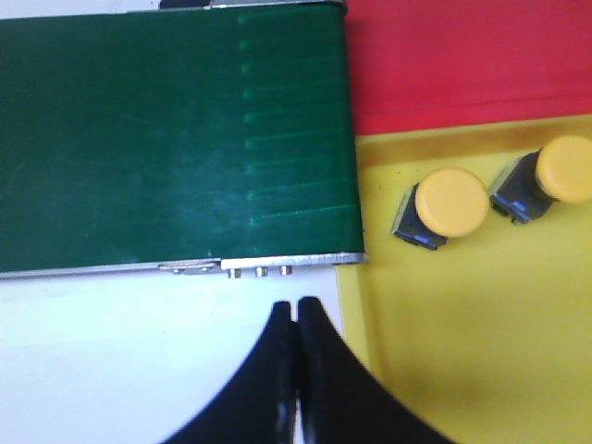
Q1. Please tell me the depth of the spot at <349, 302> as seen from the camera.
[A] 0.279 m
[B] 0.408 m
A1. [A] 0.279 m

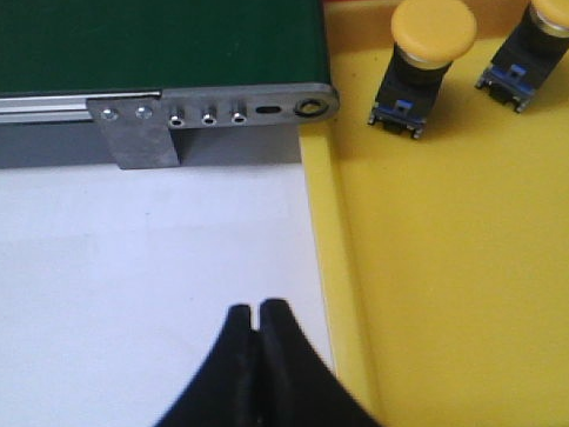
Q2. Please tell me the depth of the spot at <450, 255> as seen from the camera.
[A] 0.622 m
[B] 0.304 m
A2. [B] 0.304 m

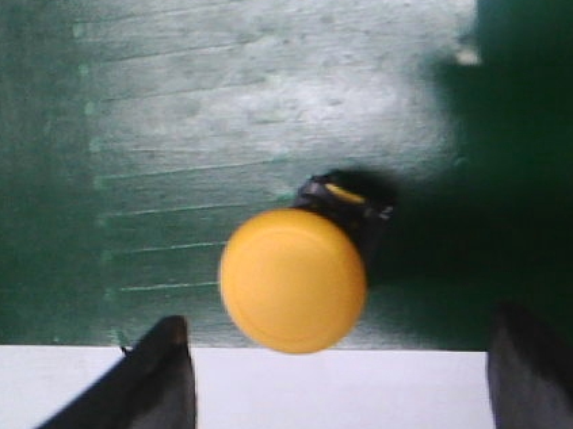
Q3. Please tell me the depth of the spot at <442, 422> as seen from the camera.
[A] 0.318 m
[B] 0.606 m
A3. [A] 0.318 m

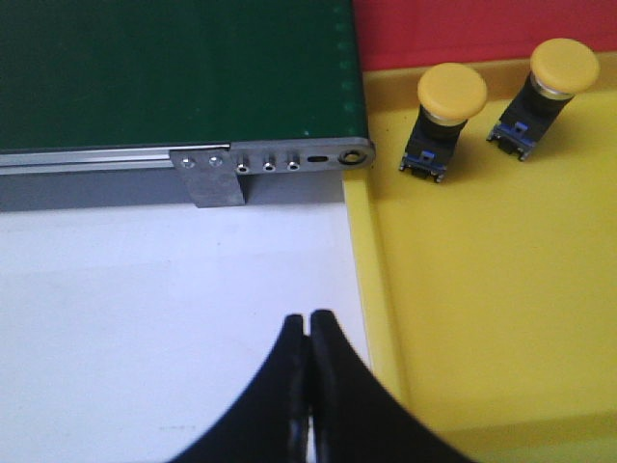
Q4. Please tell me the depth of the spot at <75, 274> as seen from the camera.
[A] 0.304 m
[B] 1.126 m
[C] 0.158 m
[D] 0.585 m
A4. [A] 0.304 m

